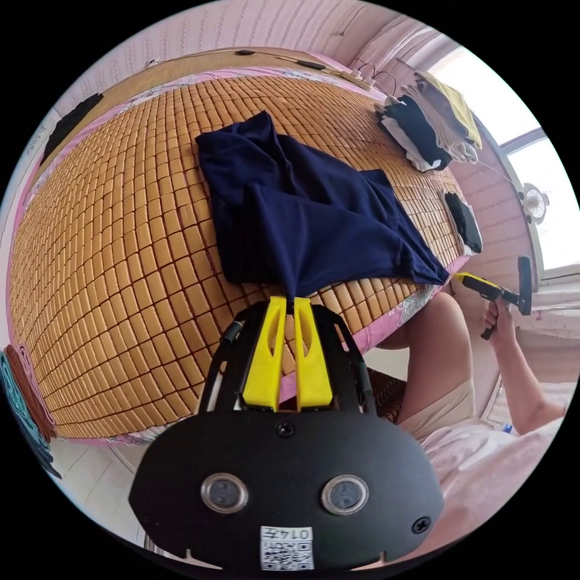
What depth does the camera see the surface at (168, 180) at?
23.3 cm
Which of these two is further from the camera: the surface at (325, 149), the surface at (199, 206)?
the surface at (325, 149)
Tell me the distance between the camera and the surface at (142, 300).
20.9 cm
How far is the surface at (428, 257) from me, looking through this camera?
36.0 cm
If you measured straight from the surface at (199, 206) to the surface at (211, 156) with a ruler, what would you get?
11.0 cm
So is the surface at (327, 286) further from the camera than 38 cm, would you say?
no
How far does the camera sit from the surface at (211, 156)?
23.7 cm
